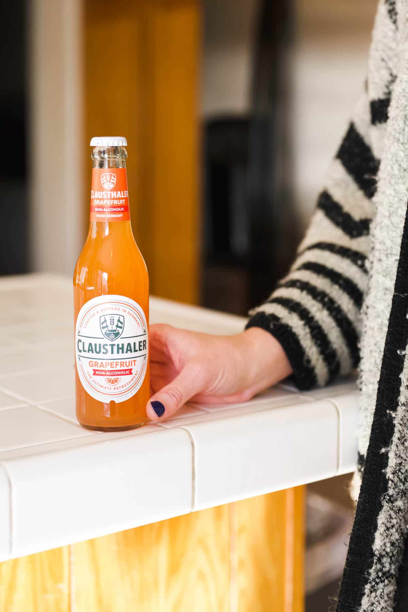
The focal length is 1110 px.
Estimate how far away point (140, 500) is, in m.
0.855
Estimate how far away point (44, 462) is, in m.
0.817
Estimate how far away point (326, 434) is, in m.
0.971
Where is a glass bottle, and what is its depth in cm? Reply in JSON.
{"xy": [110, 303], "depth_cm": 85.9}
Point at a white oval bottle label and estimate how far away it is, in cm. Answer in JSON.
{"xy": [111, 347], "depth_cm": 86.3}
